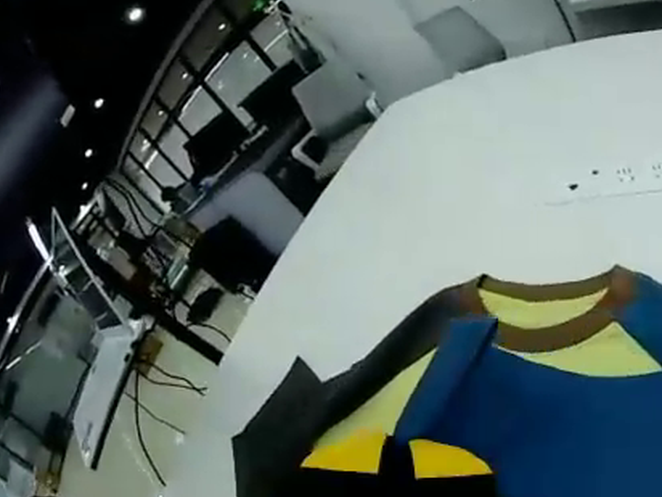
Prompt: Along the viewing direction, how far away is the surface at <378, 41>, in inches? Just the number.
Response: 77.6

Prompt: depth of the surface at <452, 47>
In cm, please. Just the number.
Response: 144.8

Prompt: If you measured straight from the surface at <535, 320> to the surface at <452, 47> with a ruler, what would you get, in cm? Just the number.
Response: 171.6

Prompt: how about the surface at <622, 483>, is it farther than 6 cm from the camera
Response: Yes.

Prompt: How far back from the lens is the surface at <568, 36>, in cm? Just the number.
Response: 149.9

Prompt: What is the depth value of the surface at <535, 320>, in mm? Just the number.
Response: 212

